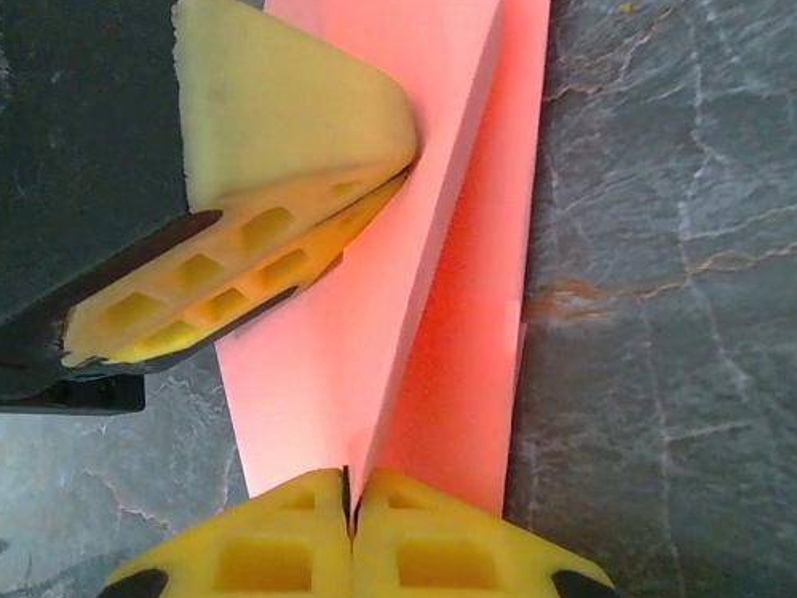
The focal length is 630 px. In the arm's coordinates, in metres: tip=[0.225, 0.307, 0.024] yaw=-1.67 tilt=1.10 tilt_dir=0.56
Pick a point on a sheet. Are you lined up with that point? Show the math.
Sheet: at (440, 128)
Spot straight below the gripper: (415, 499)
Offset right in the image ≈ 0.019 m
Offset up in the image ≈ 0.056 m
Image right, in the arm's axes = (cos(yaw), sin(yaw)) = (cos(-1.67), sin(-1.67)) = (-0.099, -0.995)
Image up, in the arm's axes = (-sin(yaw), cos(yaw)) = (0.995, -0.099)
Move = offset right × image right + offset up × image up = 0.019 × (-0.099, -0.995) + 0.056 × (0.995, -0.099) = (0.054, -0.024) m
New position = tip + move = (0.225, 0.307) + (0.054, -0.024) = (0.279, 0.283) m
Length of the move = √(0.054² + (-0.024)²) = 0.059 m
Lined up (within 0.02 m)? 0.059 ≥ 0.02, so no
